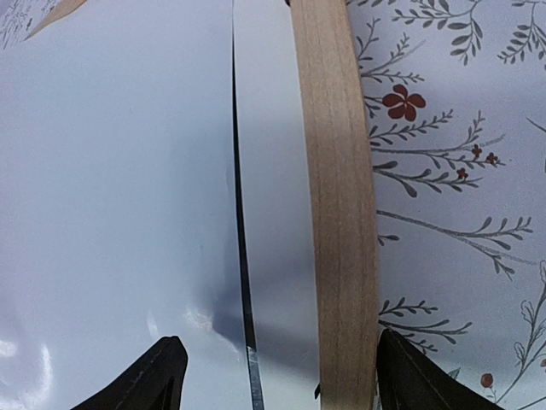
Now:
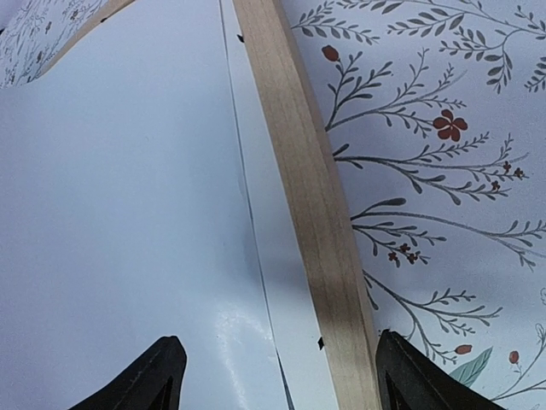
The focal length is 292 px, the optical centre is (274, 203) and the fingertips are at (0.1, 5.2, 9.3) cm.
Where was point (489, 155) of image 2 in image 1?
[453, 138]
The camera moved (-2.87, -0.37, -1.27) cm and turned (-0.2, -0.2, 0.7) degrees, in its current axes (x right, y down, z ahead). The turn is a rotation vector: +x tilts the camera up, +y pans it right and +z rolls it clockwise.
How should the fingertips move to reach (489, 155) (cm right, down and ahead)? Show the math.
Same point in image 1: (453, 138)
Lens distortion: too large to triangulate
Estimated depth ≈ 10.0 cm
Right of the camera ≈ 9.2 cm
Down from the camera ≈ -2.0 cm
Offset = (right, down, depth) - fingertips = (9.2, -2.0, 10.0) - (0.1, 5.2, 9.3) = (9.1, -7.2, 0.7) cm
Between the fingers? no
